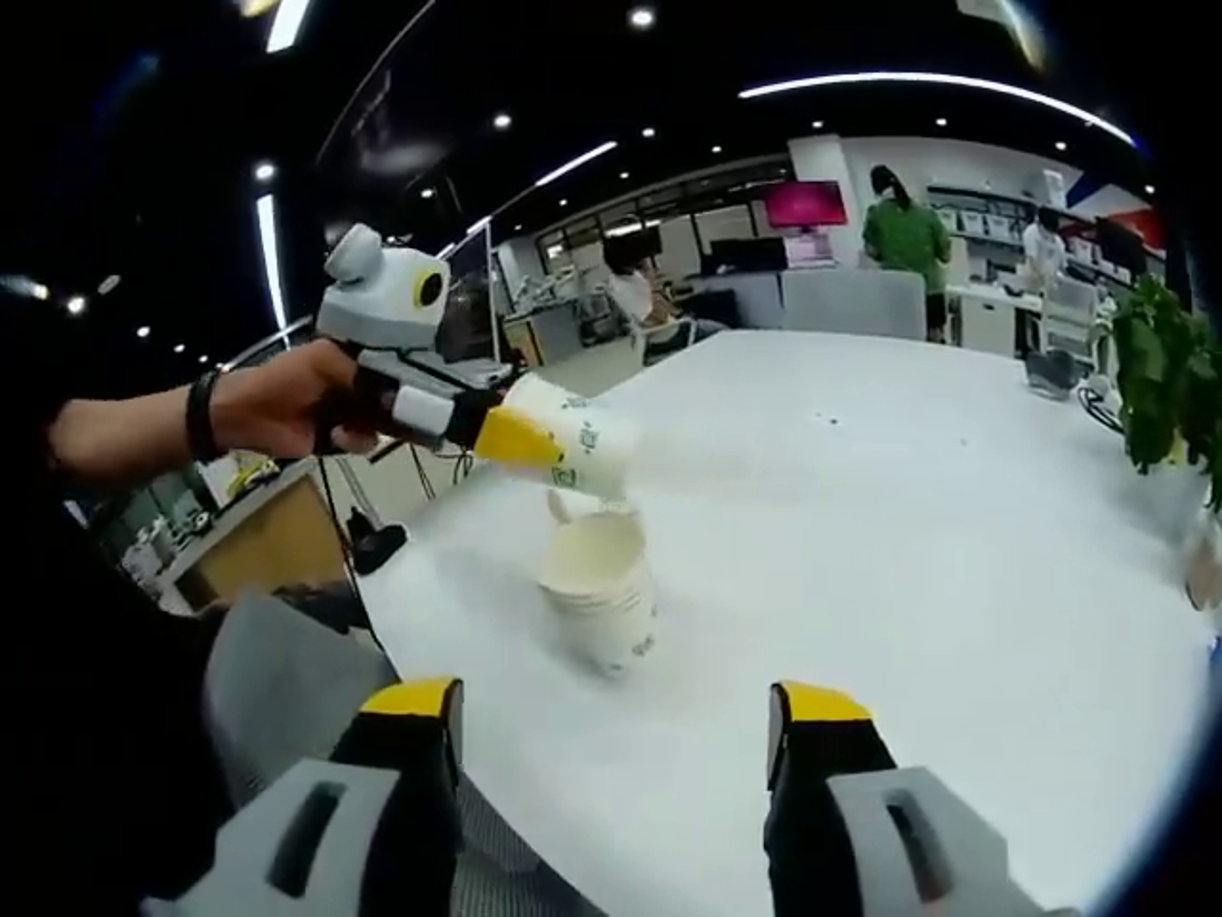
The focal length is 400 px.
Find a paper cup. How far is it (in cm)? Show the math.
Location: (596, 438)
Edges: (548, 482), (585, 398)
Span in pixels = sqrt((585 - 548)**2 + (482 - 398)**2) = 92 px
Physical span ~ 5.9 cm
Distance = focal length * physical span / span in pixels = 400 * 5.9 / 92 = 25.7 cm
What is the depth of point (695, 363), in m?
0.93
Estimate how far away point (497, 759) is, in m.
0.23
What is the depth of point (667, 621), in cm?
31.6
